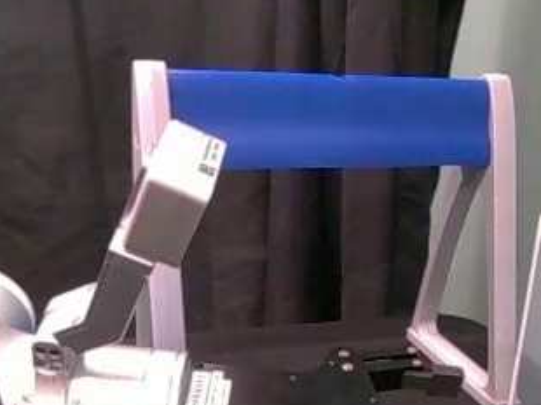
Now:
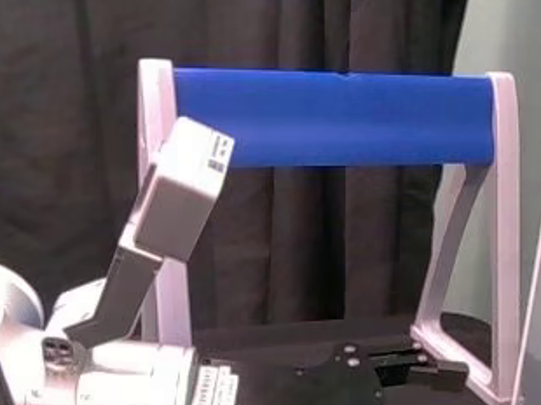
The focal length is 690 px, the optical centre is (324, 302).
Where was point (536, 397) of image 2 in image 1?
[533, 400]
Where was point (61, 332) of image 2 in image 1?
[52, 337]
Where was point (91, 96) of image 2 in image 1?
[87, 98]
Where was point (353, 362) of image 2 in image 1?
[347, 366]
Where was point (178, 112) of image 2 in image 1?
[172, 114]
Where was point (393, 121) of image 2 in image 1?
[389, 123]
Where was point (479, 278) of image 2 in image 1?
[475, 280]
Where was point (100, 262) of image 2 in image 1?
[95, 264]
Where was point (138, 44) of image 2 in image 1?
[135, 45]
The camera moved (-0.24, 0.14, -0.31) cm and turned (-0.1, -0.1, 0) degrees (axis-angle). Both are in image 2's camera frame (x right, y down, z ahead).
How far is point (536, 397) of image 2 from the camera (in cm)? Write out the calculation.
Same point in image 1: (533, 400)
Lens distortion: small
With the camera's turn undone = (533, 400) rotated by (0.1, 0.1, 0) degrees = (534, 399)
Disparity in x = 534 - 536 = -2 px, too small to triangulate
Depth by eye ≈ 54.0 cm
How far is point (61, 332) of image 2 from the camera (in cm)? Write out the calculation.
Same point in image 1: (52, 337)
Lens distortion: small
With the camera's turn undone = (52, 337) rotated by (0.1, 0.1, 0) degrees = (53, 336)
Disparity in x = 53 - 61 = -8 px, too small to triangulate
Depth by eye ≈ 31.5 cm
